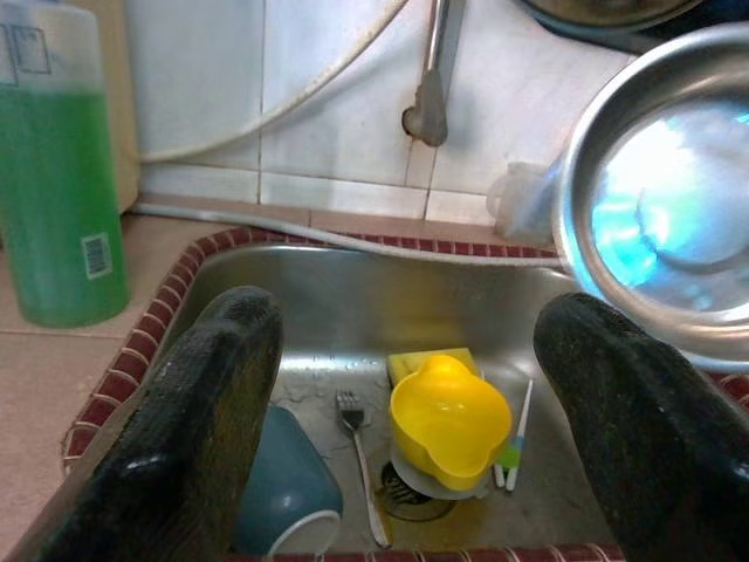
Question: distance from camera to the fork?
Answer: 17.2in

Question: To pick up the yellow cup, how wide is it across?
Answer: 4.2in

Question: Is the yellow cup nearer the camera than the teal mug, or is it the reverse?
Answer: the teal mug

